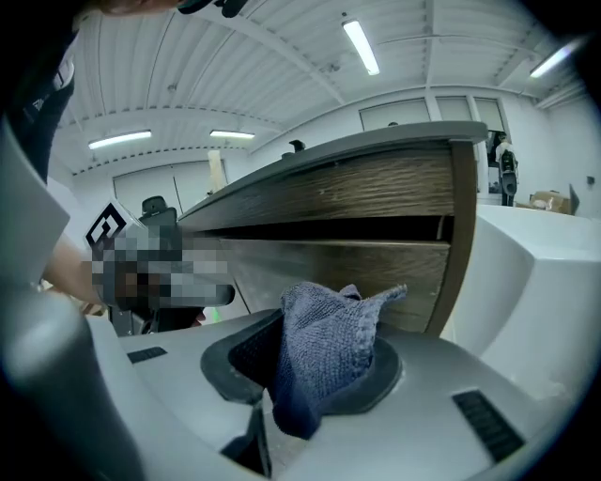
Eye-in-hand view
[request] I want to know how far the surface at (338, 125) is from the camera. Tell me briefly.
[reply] Approximately 288.6 centimetres.
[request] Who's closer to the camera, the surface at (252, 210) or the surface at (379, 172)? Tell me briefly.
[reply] The surface at (379, 172) is in front.
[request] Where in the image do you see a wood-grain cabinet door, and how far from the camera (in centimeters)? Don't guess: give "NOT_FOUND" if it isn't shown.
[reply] (376, 272), 12.5 centimetres
